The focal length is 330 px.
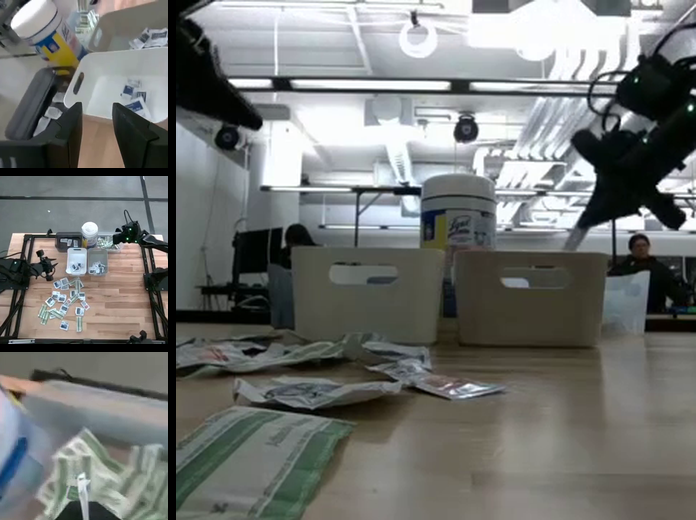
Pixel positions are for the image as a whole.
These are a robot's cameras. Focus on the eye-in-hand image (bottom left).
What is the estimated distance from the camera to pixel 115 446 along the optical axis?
0.878 ft

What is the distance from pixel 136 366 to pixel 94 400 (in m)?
1.221

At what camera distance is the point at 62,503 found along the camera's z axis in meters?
0.241

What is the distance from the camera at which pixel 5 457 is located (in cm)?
23.1

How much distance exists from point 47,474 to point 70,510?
0.178m

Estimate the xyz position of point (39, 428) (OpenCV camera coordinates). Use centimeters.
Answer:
(-3.5, -0.6, 25.3)

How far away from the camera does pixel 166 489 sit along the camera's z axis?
200mm

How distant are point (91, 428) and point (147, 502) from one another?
0.292ft

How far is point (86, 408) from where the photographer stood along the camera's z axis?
246 millimetres

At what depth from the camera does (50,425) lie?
0.260m

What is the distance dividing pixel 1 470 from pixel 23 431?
0.111 feet

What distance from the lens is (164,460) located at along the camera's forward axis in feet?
0.797

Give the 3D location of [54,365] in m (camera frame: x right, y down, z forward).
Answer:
(-0.144, -0.334, 1.574)

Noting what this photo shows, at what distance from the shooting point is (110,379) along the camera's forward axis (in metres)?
1.419

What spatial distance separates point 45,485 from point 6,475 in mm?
41

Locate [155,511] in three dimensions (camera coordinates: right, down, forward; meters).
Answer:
(0.041, 0.044, 0.191)

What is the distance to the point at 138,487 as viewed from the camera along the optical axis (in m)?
0.219
